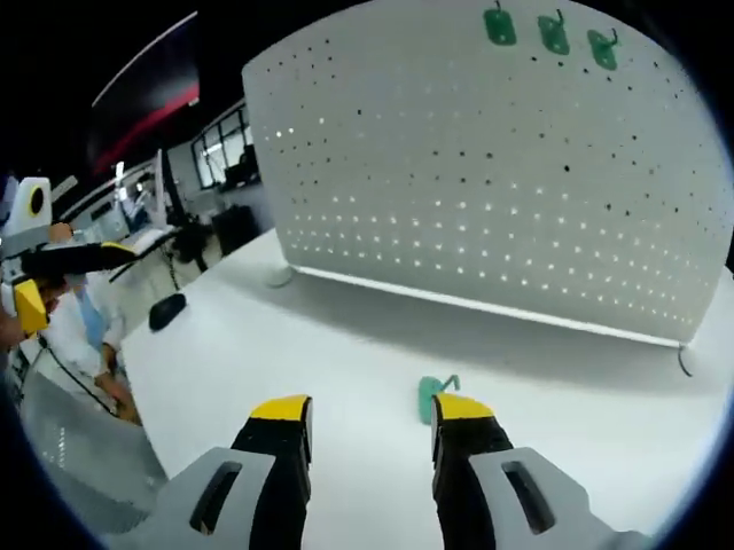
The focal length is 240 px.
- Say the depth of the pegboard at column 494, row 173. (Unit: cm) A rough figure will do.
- about 19 centimeters
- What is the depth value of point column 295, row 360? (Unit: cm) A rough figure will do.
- about 25 centimeters
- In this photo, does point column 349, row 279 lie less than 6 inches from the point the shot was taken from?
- nope
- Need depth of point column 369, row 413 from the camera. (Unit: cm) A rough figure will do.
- about 19 centimeters
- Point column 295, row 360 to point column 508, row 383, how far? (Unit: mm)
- about 220 millimeters
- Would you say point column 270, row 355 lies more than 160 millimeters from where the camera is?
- yep
